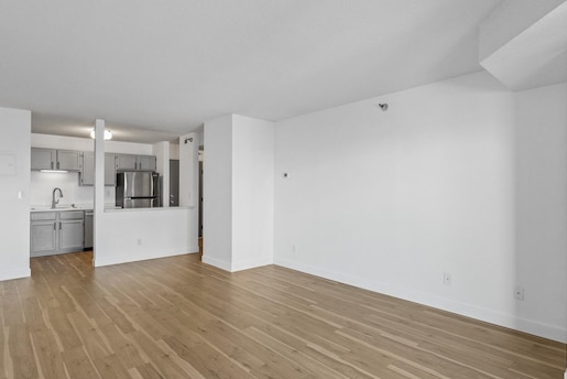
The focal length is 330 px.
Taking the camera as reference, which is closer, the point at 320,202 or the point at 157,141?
the point at 320,202

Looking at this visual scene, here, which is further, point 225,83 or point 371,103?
point 371,103

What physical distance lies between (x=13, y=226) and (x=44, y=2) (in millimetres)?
3930

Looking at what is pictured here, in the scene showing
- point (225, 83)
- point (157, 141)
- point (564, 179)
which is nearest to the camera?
point (564, 179)

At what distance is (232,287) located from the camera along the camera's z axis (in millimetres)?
4305

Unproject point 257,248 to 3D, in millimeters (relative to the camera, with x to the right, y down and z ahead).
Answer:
(-435, 962, 5433)

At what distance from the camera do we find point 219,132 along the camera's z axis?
5.30 meters

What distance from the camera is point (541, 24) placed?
1840 millimetres

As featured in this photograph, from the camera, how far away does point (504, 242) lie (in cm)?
311

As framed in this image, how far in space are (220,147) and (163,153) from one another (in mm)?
3062

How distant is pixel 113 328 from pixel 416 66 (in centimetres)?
369

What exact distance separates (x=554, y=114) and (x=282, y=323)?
3.03 metres

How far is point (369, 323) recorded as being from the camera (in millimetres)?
3177

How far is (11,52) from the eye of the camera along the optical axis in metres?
2.71

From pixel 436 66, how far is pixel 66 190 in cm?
737

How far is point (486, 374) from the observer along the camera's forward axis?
2338 millimetres

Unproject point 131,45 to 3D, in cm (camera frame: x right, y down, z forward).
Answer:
(-121, -115, 260)

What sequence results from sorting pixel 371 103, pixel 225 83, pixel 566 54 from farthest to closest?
1. pixel 371 103
2. pixel 225 83
3. pixel 566 54

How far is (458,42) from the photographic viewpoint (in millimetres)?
2573

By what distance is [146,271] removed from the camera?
16.6ft

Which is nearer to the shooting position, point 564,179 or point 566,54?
point 566,54

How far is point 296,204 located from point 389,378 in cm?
316

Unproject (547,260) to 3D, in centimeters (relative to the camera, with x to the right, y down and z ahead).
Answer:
(228, 61, 289)
